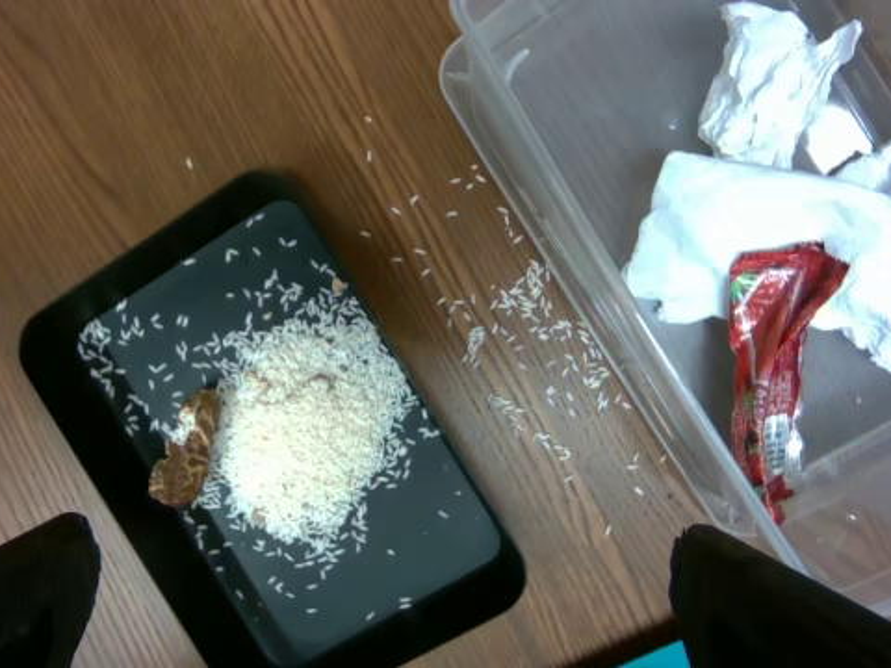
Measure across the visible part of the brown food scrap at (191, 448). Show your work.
Real size ≈ 7.0 cm
Edge pixels: (165, 504), (217, 393)
Size in the image = √((217 − 165)² + (504 − 393)²) = 123 px
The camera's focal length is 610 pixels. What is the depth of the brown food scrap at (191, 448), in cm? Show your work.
Distance from the camera = focal length × real size ÷ size in the image = 610 × 7.0 ÷ 123 = 34.7 cm
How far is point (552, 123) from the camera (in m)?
0.34
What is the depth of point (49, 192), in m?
0.37
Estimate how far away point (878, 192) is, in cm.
30.1
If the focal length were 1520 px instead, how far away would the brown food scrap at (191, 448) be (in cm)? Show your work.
Distance from the camera = focal length × real size ÷ size in the image = 1520 × 7.0 ÷ 123 = 86.5 cm
